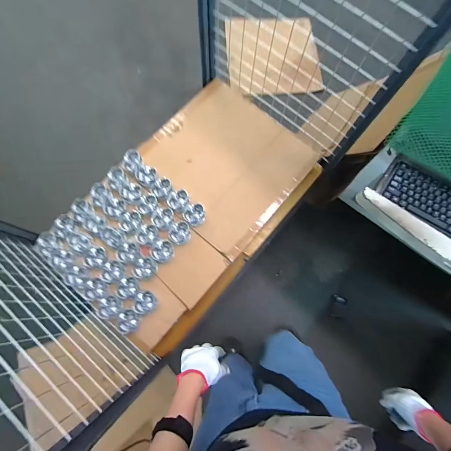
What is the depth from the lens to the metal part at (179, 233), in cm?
107.6
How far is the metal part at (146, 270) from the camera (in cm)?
104.1
